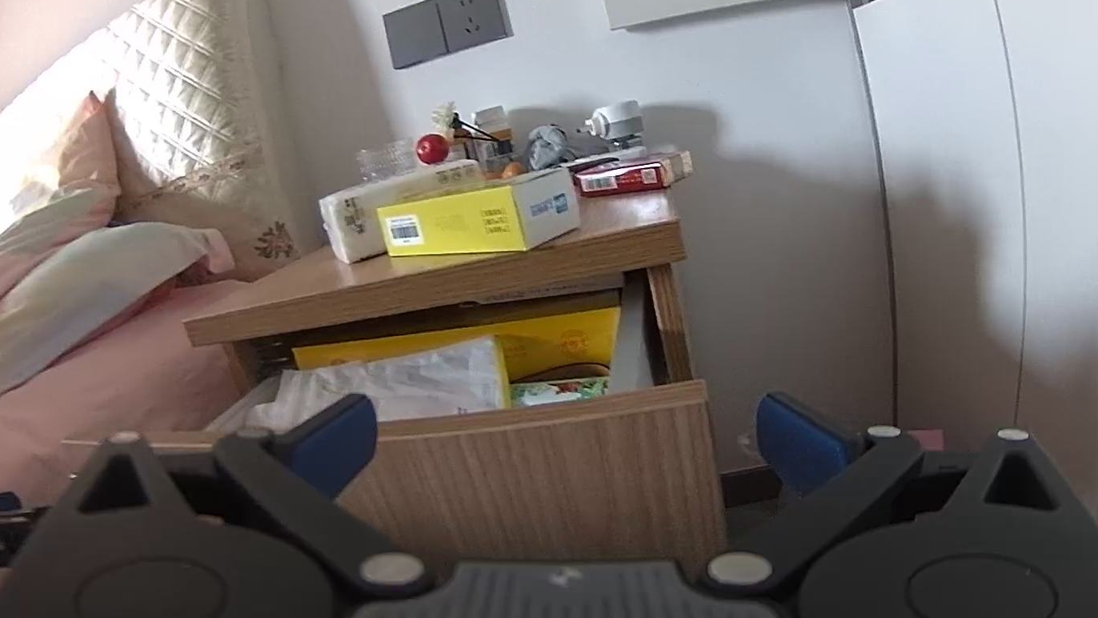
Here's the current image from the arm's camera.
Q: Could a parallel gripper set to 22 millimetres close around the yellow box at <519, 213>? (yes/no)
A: No
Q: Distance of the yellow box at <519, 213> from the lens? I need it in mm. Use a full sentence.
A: Measured from the camera, the yellow box at <519, 213> is 350 millimetres away.
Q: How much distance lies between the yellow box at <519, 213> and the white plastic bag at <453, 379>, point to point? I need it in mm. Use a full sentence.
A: A string stretched from the yellow box at <519, 213> to the white plastic bag at <453, 379> would measure 148 millimetres.
